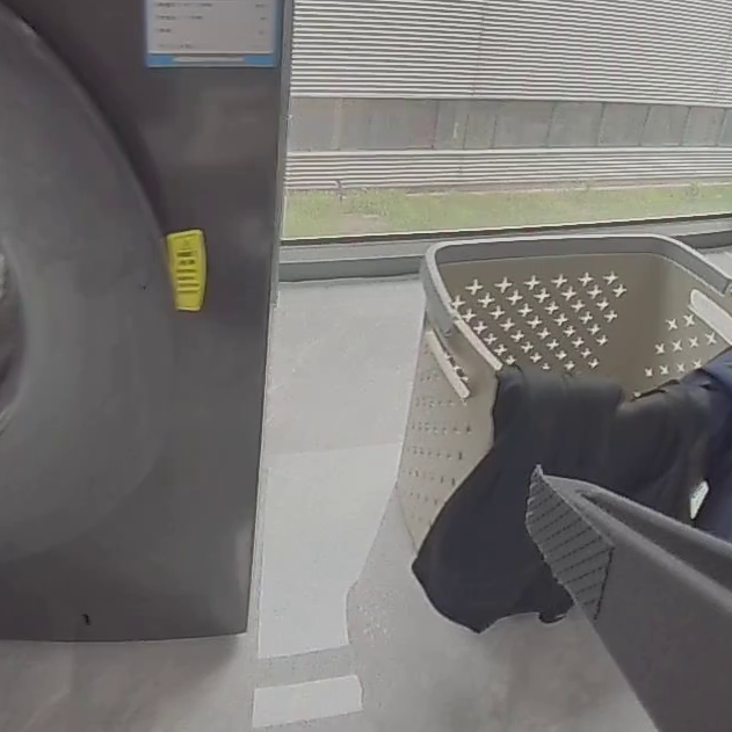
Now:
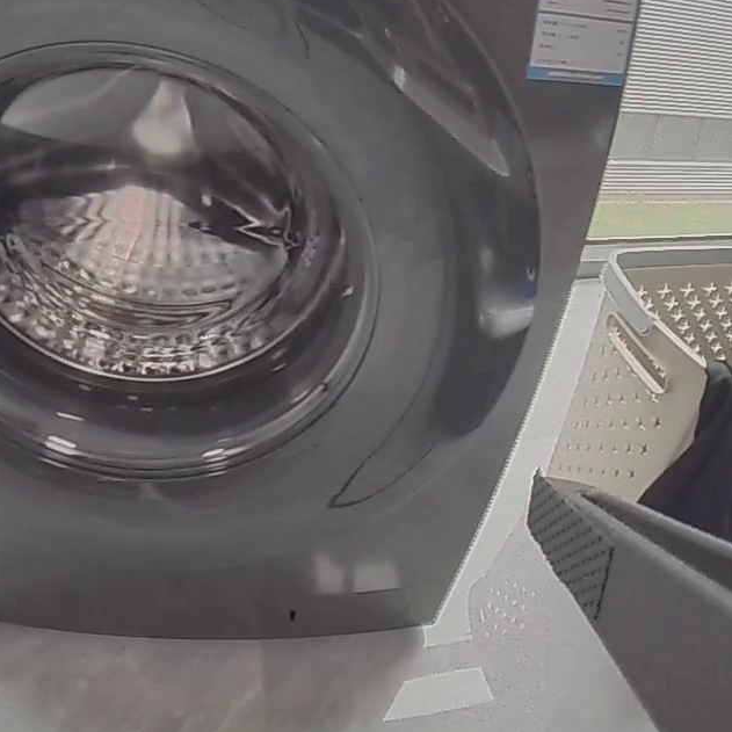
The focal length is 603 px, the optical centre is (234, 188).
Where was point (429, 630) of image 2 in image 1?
[247, 639]
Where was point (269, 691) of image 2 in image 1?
[76, 694]
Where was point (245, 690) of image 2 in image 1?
[52, 692]
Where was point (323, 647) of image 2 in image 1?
[134, 652]
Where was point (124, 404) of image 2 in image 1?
out of view
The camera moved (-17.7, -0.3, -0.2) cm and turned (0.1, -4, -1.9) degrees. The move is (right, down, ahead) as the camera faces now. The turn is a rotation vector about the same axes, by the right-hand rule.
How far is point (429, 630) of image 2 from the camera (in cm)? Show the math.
Match in image 1: (247, 639)
Lens distortion: too large to triangulate
Depth by eye ≈ 55.1 cm
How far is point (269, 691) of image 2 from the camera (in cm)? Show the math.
Match in image 1: (76, 694)
Lens distortion: too large to triangulate
Depth by eye ≈ 49.5 cm
